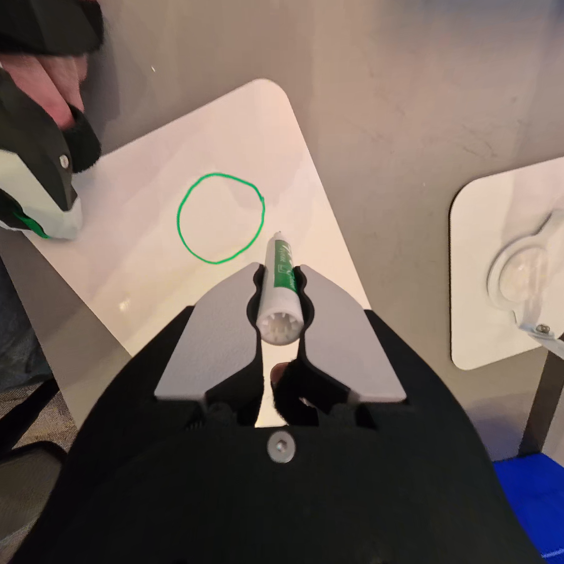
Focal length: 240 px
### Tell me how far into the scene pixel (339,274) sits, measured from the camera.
I'd say 23.6 centimetres.

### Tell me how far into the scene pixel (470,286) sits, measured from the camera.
I'd say 26.4 centimetres.

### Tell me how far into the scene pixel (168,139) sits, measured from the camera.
I'd say 18.0 centimetres.

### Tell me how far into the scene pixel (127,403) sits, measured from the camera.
I'd say 6.1 centimetres.

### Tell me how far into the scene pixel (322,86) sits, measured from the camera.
I'd say 18.9 centimetres.

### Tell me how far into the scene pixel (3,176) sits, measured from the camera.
I'd say 11.7 centimetres.

